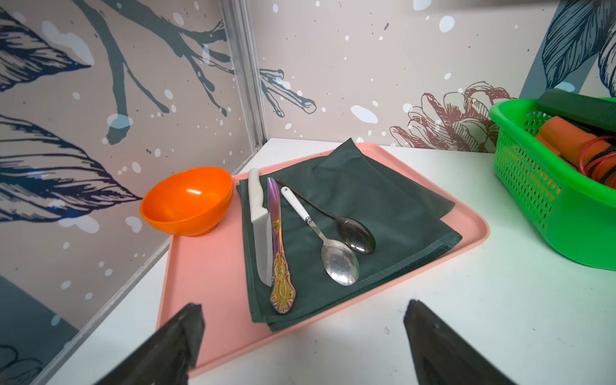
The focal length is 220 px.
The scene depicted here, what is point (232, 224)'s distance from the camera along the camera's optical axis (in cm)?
30.8

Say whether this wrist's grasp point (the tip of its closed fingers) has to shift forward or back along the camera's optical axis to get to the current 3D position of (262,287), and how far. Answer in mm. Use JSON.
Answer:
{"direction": "forward", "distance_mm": 133}

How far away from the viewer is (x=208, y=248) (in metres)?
0.279

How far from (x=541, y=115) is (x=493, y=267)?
10.70 inches

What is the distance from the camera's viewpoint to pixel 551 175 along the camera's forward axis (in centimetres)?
22.5

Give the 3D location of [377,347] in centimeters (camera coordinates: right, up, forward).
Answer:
(6.3, -12.8, 18.5)

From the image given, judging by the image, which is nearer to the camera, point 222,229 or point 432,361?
point 432,361

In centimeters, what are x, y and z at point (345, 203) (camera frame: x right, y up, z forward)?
(6.0, -2.1, 31.4)

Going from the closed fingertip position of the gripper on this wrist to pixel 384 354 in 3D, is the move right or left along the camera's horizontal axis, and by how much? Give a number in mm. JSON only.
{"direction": "right", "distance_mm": 67}

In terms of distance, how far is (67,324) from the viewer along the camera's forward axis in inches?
9.77

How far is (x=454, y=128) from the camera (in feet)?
1.498

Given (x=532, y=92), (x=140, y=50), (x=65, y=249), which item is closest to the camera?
(x=65, y=249)

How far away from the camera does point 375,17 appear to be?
40.7 centimetres

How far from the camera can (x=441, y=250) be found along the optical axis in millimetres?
240

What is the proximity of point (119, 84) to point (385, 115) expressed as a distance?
0.469 meters

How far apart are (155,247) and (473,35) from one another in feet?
2.098

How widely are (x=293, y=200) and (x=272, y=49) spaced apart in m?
0.353

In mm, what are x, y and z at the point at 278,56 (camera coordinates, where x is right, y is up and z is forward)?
(-57, 278, 489)

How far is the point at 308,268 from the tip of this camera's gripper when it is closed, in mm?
150

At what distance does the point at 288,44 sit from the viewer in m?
0.471

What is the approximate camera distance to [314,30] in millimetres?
444

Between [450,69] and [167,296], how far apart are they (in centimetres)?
56.4

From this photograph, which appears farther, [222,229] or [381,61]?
[381,61]

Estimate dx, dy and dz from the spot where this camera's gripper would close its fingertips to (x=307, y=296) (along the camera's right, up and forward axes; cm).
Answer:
(0.3, -5.2, 12.2)

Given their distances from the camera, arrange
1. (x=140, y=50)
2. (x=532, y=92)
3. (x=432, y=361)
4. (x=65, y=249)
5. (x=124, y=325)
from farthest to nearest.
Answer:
(x=532, y=92) > (x=140, y=50) > (x=65, y=249) > (x=124, y=325) > (x=432, y=361)

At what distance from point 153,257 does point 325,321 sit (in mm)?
291

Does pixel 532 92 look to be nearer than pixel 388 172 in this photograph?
No
